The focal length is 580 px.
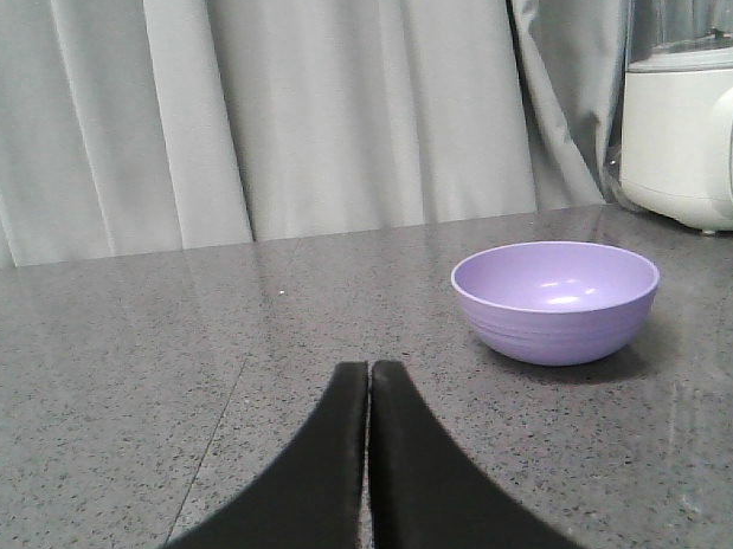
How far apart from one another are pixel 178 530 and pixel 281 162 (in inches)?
21.73

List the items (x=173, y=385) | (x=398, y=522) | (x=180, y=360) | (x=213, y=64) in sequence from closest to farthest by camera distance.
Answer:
(x=398, y=522)
(x=173, y=385)
(x=180, y=360)
(x=213, y=64)

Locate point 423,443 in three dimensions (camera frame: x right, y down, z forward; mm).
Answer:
(8, 24, 87)

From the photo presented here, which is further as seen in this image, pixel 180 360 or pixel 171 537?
pixel 180 360

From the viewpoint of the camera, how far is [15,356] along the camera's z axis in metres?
0.515

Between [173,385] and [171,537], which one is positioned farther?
[173,385]

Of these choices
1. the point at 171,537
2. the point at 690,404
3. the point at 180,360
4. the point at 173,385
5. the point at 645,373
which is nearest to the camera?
the point at 171,537

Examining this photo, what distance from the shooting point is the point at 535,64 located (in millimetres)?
723

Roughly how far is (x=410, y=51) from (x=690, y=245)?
15.27 inches

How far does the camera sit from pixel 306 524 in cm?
6.6

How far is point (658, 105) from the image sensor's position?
0.594 metres

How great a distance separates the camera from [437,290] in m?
0.541

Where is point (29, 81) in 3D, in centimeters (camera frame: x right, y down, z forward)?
(-41.6, -24.0, 73.2)

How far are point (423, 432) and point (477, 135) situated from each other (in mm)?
705

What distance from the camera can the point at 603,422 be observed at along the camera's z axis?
322 millimetres

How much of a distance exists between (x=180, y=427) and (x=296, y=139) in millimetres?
474

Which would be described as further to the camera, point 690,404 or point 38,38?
point 38,38

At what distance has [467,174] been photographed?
2.526ft

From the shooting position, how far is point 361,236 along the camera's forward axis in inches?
29.66

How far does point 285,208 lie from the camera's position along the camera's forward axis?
2.579ft

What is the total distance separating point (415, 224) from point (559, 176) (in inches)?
7.83

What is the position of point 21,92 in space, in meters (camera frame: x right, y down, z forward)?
(-0.427, -0.226, 0.735)

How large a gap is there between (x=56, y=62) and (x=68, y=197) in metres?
0.169
